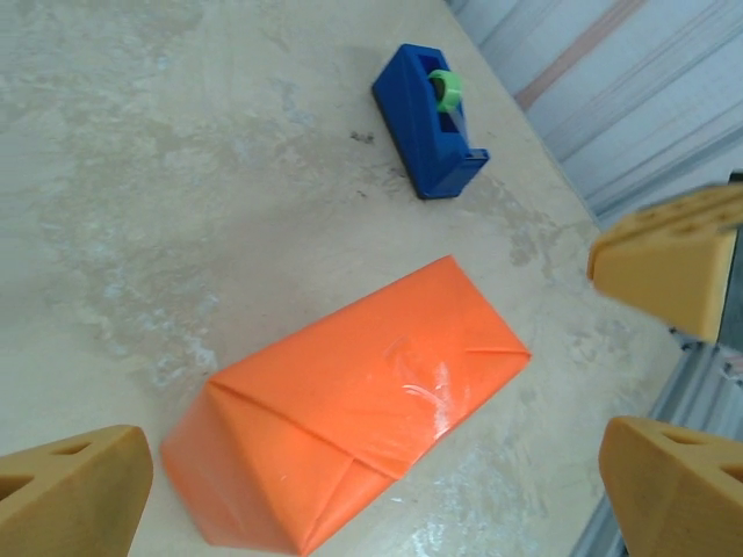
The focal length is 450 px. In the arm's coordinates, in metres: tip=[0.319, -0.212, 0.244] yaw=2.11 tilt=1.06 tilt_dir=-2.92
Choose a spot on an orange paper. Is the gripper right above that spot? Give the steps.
Orange paper: pixel (300, 432)
Going straight down, the gripper lands at: (257, 474)
Gap right in the picture ≈ 0.012 m
Gap up in the picture ≈ 0.014 m
Picture right, in the arm's axes = (cos(yaw), sin(yaw)) = (cos(2.11), sin(2.11)) = (-0.513, 0.858)
Picture up, in the arm's axes = (-sin(yaw), cos(yaw)) = (-0.858, -0.513)
Move = gap right × picture right + gap up × picture up = 0.012 × (-0.513, 0.858) + 0.014 × (-0.858, -0.513) = (-0.018, 0.003) m
New position = tip + move = (0.319, -0.212) + (-0.018, 0.003) = (0.301, -0.209) m
Distance to move = √((-0.018)² + 0.003²) = 0.018 m
Lined up (within 0.02 m)? 0.018 < 0.02, so yes
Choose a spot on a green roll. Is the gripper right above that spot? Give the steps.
Green roll: pixel (447, 84)
Going straight down, the gripper lands at: (257, 474)
Gap right in the picture ≈ 0.166 m
Gap up in the picture ≈ 0.376 m
Picture right, in the arm's axes = (cos(yaw), sin(yaw)) = (cos(2.11), sin(2.11)) = (-0.513, 0.858)
Picture up, in the arm's axes = (-sin(yaw), cos(yaw)) = (-0.858, -0.513)
Move = gap right × picture right + gap up × picture up = 0.166 × (-0.513, 0.858) + 0.376 × (-0.858, -0.513) = (-0.408, -0.050) m
New position = tip + move = (0.319, -0.212) + (-0.408, -0.050) = (-0.089, -0.262) m
Distance to move = √((-0.408)² + (-0.050)²) = 0.411 m
Lined up (within 0.02 m)? 0.411 ≥ 0.02, so no
